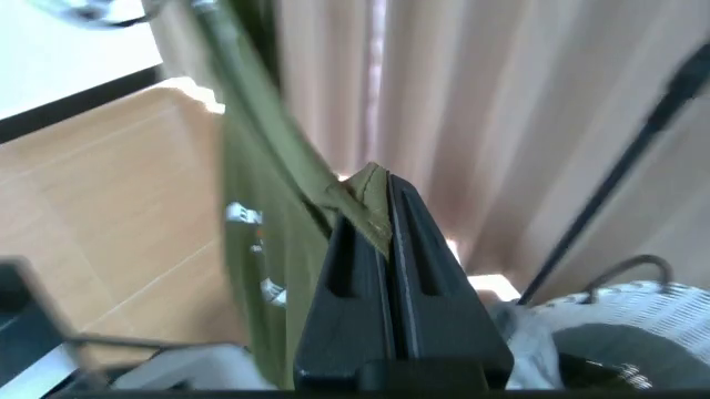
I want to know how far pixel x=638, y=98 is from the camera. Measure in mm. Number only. 572
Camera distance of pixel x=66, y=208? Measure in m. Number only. 1.287
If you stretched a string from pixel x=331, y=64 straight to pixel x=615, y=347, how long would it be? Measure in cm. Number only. 95.2
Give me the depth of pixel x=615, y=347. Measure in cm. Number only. 73.9
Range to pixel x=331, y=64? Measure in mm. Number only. 1008
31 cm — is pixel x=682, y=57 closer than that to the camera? Nope
